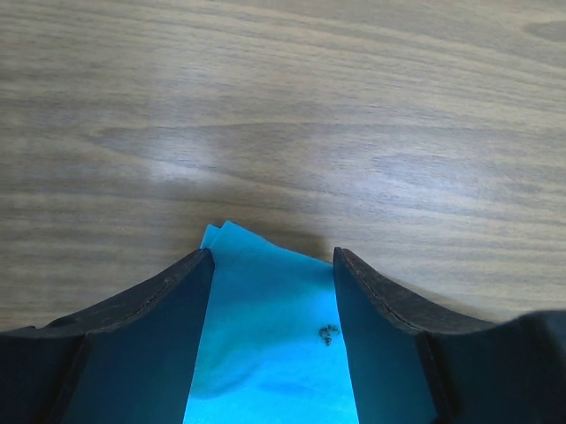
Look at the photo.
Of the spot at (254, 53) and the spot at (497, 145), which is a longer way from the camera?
the spot at (497, 145)
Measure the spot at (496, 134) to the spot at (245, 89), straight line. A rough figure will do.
5 inches
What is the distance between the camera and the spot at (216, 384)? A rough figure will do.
6 inches
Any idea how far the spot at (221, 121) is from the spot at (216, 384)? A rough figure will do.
5 inches
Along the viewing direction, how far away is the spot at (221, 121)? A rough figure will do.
6 inches
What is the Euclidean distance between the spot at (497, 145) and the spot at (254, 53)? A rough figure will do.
5 inches
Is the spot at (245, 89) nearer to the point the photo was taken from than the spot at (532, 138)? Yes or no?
yes
